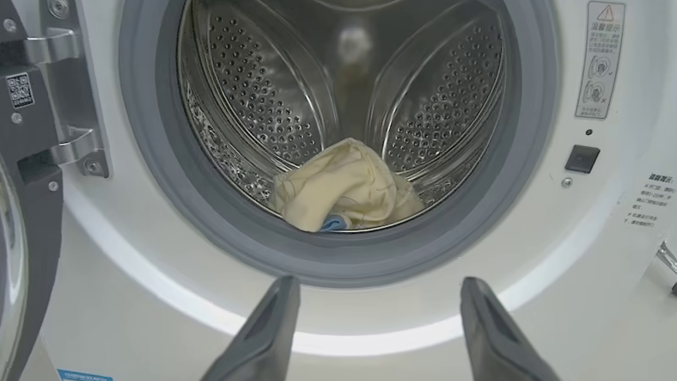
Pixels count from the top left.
What's the distance from my viewpoint to the surface at (x=420, y=47) (mm)? Roughly is fine. Tell me briefly.
=> Close to 643 millimeters.
The surface at (x=638, y=65) is less than 500 millimeters from camera, true?
=> yes
what is distance between the surface at (x=420, y=47) and the surface at (x=98, y=39)
Report lengths in mm. Roughly is fine. Tell me briefly.
=> Roughly 439 millimeters.
how far away is the surface at (x=98, y=39) from the camera in this shot
Report lengths in mm. Roughly is fine. Tell me briefly.
=> I'd say 338 millimeters.
